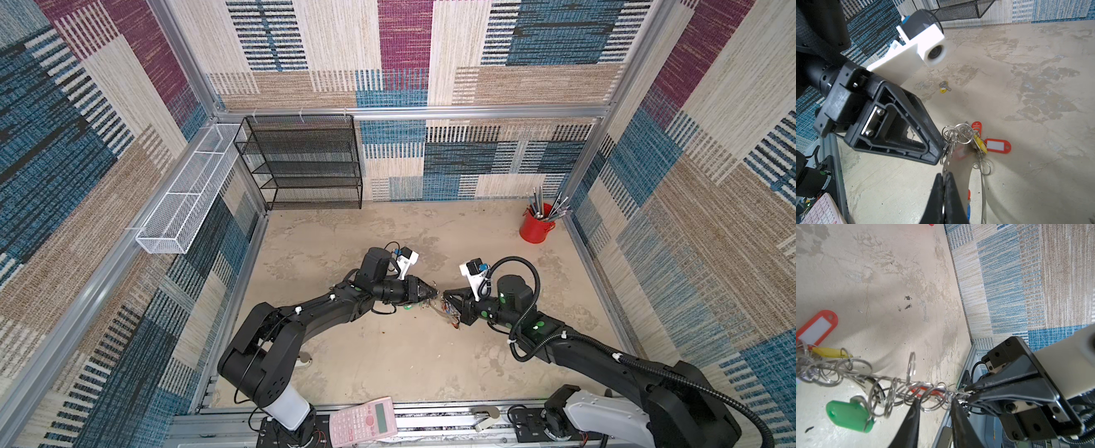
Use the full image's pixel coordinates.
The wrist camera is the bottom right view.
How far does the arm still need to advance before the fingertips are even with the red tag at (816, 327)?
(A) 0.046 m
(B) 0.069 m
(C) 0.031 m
(B) 0.069 m

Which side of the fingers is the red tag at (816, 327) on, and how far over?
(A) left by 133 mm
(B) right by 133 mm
(A) left by 133 mm

